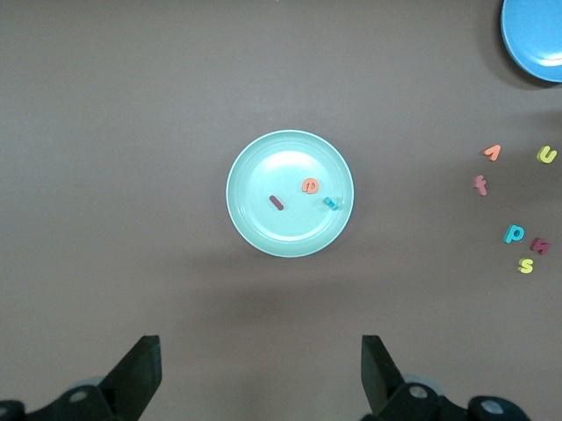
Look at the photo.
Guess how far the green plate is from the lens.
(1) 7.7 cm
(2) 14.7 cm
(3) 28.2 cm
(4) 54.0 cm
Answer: 4
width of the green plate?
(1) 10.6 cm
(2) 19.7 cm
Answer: 2
